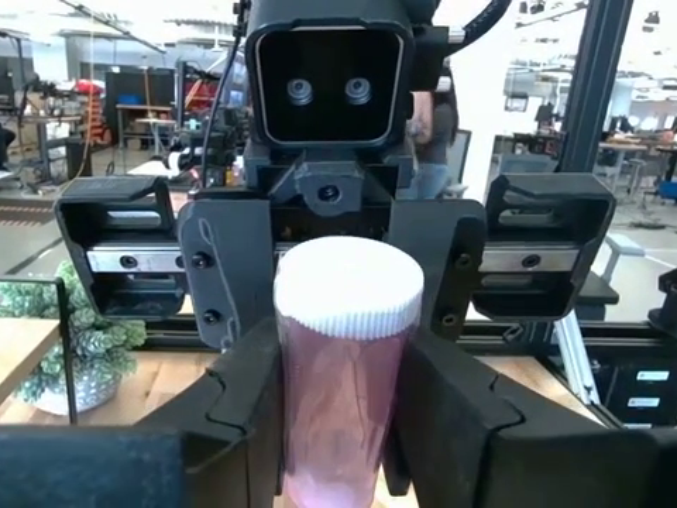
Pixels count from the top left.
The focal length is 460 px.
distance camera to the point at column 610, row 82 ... 0.537 meters
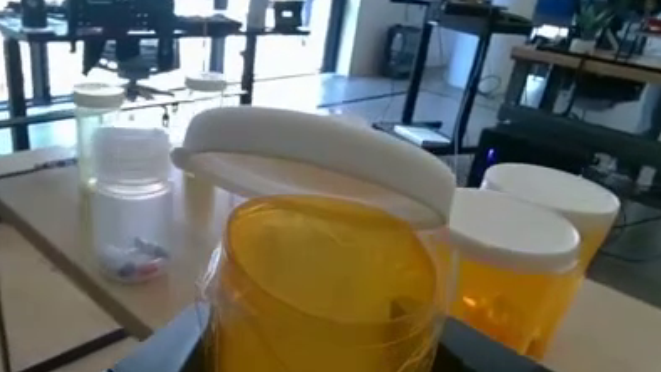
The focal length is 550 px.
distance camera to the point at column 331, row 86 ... 5.056 meters
